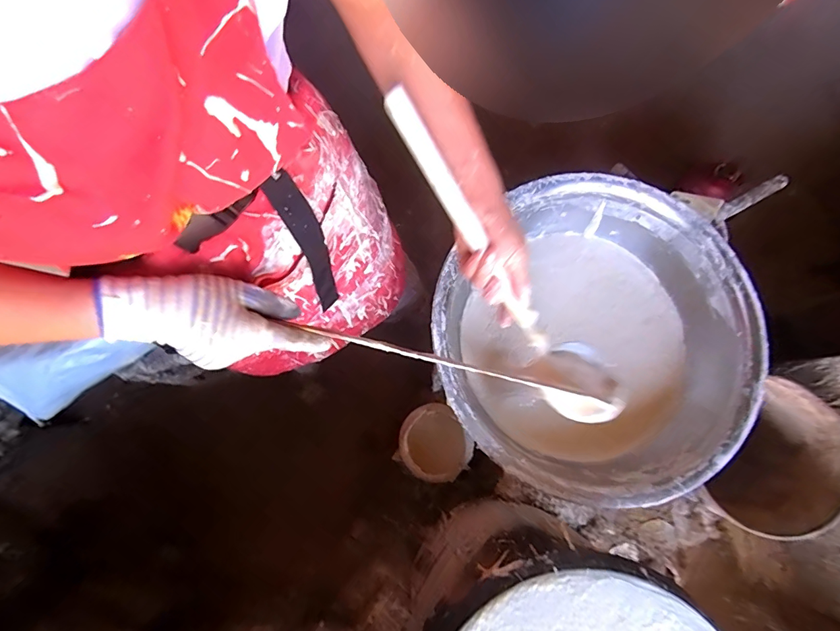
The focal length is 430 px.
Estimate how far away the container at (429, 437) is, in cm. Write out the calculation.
Edges: (434, 402), (434, 483)
True size ≈ 15.9 cm
Size in the image = 483 − 402 = 81 px
Depth = focal length × true size / size in the image = 430 × 15.9 / 81 = 84.4 cm
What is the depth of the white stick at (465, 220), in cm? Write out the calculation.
Edges: (388, 90), (544, 353)
True size ≈ 30.7 cm
Size in the image = √((544 − 388)² + (353 − 90)²) = 306 px
Depth = focal length × true size / size in the image = 430 × 30.7 / 306 = 43.1 cm
